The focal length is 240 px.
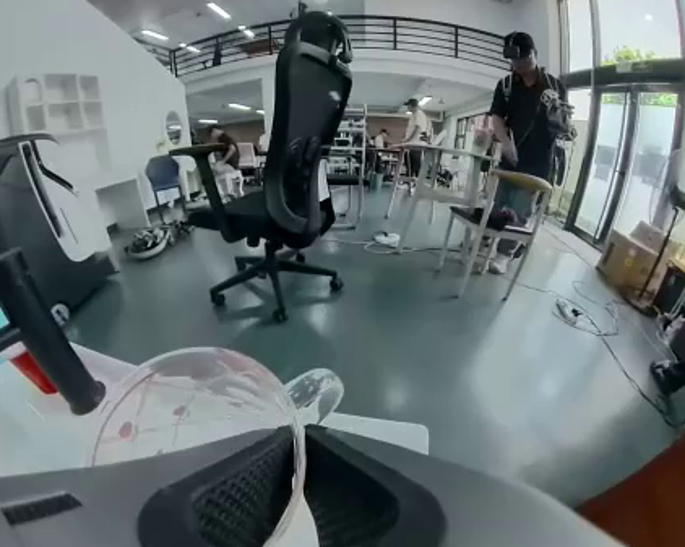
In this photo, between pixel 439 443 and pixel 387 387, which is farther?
pixel 387 387

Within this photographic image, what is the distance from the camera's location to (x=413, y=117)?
399.9 centimetres

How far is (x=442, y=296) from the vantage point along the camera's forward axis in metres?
1.36

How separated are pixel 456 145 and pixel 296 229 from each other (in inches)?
278.64

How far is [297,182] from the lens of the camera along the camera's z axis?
879 mm

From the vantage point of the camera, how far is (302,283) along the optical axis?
53.35 inches

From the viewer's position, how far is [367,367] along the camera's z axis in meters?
0.87

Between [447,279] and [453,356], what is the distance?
683mm

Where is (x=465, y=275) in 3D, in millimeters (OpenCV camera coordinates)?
(691, -2, 1339)

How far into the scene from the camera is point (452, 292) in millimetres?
1400

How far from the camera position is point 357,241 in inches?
78.03

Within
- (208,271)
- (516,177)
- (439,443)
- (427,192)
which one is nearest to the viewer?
(439,443)

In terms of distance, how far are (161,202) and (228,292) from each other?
2.87 m

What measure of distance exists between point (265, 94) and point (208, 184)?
540.5cm

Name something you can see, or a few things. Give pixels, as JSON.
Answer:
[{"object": "cup", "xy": [190, 388]}]

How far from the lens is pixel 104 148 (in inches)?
74.01

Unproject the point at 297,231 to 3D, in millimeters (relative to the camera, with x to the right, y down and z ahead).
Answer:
(-166, -162, 911)

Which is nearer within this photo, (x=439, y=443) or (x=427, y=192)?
(x=439, y=443)
